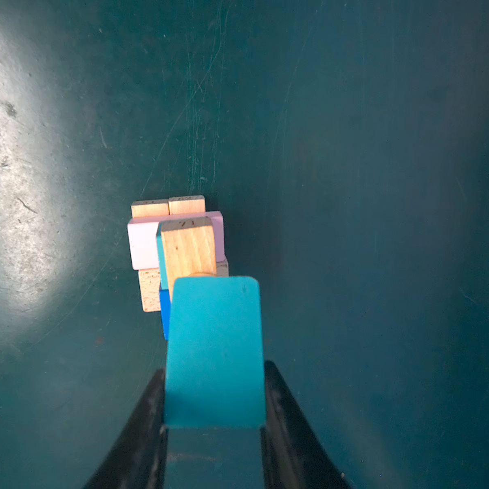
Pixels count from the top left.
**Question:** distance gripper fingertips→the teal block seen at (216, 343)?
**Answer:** About 0.020 metres straight-line.

